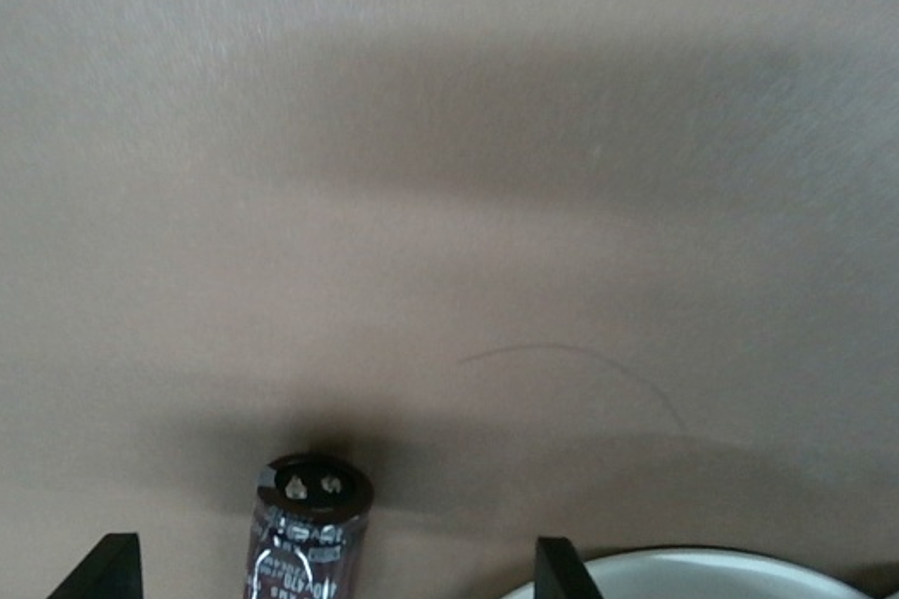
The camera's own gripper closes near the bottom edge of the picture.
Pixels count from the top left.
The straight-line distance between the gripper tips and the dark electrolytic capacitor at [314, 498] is 2 centimetres.
